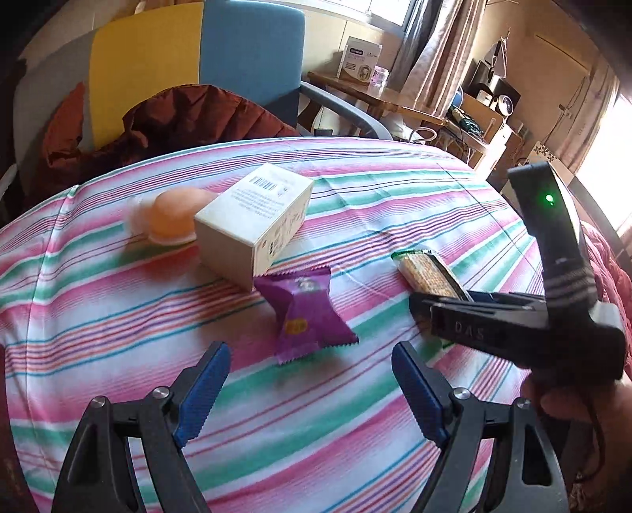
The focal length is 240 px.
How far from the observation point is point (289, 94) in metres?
0.702

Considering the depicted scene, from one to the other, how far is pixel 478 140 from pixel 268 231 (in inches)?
70.53

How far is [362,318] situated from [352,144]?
0.336 metres

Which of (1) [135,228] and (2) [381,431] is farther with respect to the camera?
(1) [135,228]

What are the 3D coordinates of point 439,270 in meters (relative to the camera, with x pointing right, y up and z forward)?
(0.119, 0.005, 0.203)

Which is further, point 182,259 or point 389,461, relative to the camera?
point 182,259

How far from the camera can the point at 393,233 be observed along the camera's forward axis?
0.838ft

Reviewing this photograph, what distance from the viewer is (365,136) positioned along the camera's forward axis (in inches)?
21.87

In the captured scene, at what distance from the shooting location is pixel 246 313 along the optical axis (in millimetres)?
166

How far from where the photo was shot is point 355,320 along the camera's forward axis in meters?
0.182

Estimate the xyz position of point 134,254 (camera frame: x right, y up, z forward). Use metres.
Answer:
(-0.151, 0.018, 0.170)

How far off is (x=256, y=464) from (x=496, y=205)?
0.624m

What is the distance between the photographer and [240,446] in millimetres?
111

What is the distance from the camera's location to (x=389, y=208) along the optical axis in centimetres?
28.1

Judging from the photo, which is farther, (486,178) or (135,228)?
(486,178)

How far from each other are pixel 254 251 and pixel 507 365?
26.4 centimetres

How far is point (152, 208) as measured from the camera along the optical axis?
6.34 inches
